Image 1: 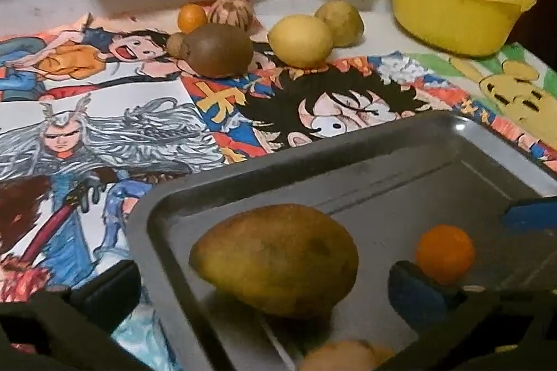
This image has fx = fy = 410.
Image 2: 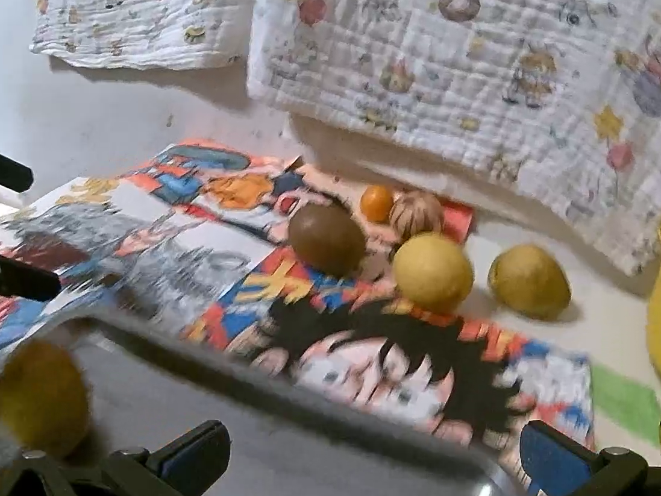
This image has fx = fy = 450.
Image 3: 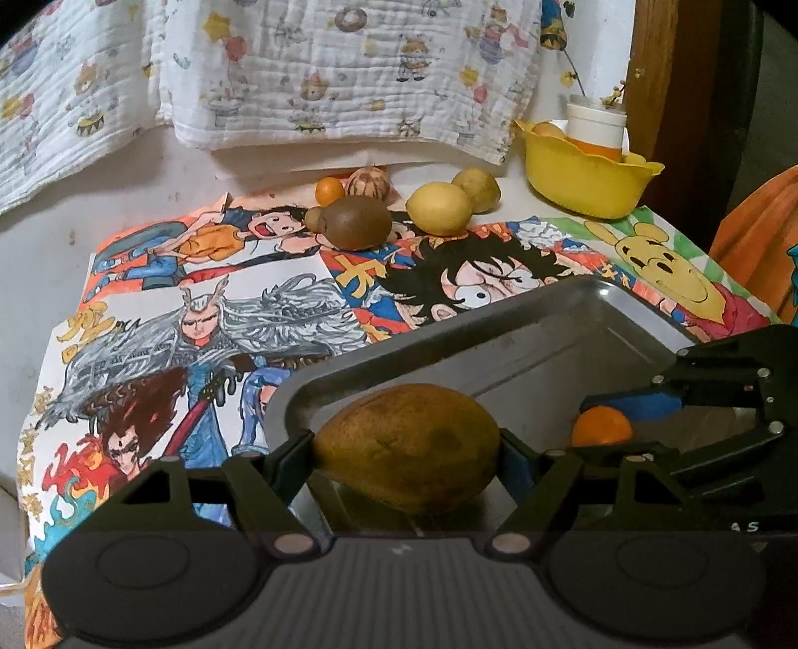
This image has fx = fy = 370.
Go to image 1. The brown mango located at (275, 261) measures 3 inches across.
